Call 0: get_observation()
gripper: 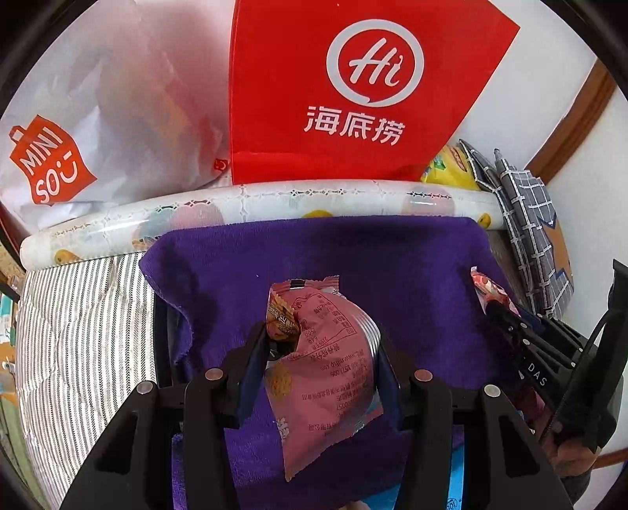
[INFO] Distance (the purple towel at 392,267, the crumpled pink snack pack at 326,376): 16.0 centimeters
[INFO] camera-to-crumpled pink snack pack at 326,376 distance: 8.9 centimeters
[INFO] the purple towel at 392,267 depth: 22.7 centimeters
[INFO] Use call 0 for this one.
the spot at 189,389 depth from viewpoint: 6.4 centimeters
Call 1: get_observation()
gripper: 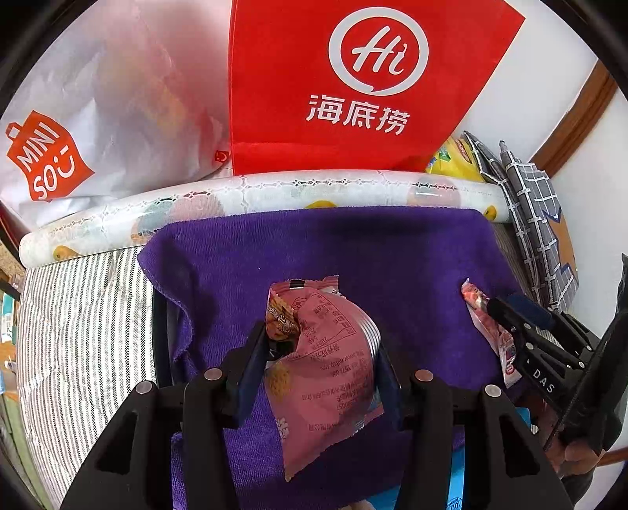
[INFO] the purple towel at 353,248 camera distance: 21.5 centimeters
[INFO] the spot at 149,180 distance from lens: 15.9 centimeters
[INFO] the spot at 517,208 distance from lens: 27.1 centimeters
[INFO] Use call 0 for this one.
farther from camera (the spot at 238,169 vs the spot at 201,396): The spot at 238,169
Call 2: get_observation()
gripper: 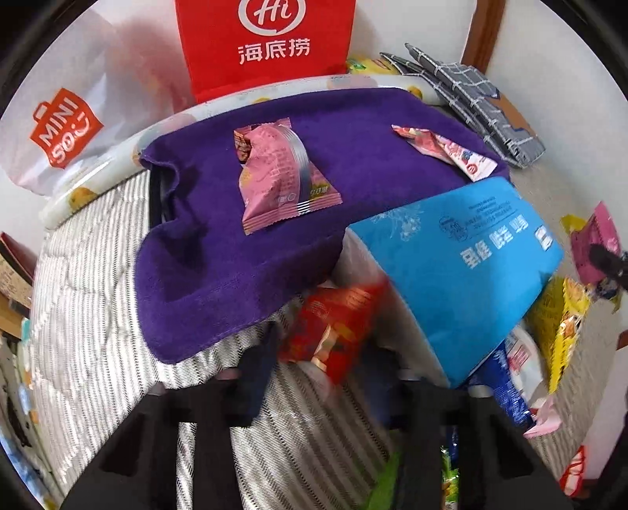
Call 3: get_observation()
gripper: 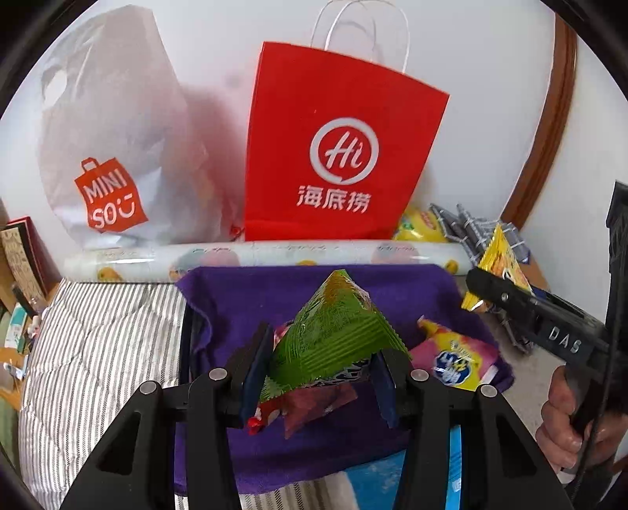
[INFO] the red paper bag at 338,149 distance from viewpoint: 26.0 centimeters
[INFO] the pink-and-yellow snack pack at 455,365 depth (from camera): 18.2 centimeters
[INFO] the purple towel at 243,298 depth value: 25.7 centimeters
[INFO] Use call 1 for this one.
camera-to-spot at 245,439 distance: 12.8 centimeters
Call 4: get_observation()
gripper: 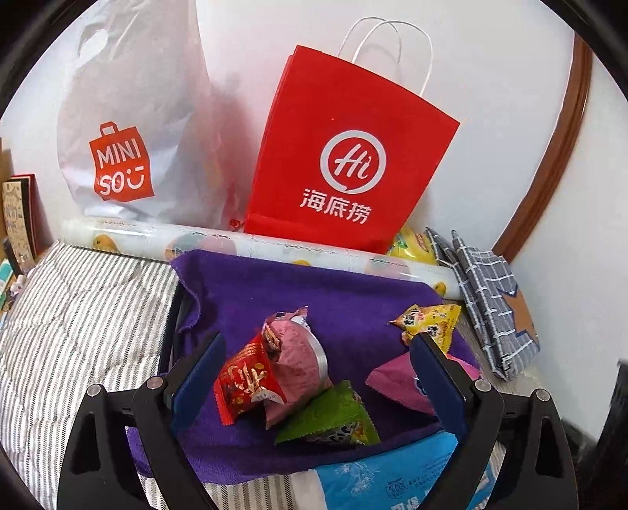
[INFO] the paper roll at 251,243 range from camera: 26.6 centimeters
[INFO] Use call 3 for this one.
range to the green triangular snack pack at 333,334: 8.5 centimeters
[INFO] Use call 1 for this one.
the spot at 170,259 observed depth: 15.0 centimeters
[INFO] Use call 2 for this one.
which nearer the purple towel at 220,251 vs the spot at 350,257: The spot at 350,257
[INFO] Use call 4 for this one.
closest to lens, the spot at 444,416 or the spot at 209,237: The spot at 444,416
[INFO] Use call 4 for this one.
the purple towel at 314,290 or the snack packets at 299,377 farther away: The purple towel
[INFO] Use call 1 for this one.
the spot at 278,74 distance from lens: 13.8 centimeters
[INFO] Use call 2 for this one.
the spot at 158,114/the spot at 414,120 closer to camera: The spot at 158,114
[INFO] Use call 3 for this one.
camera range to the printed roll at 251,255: 26.1 centimeters
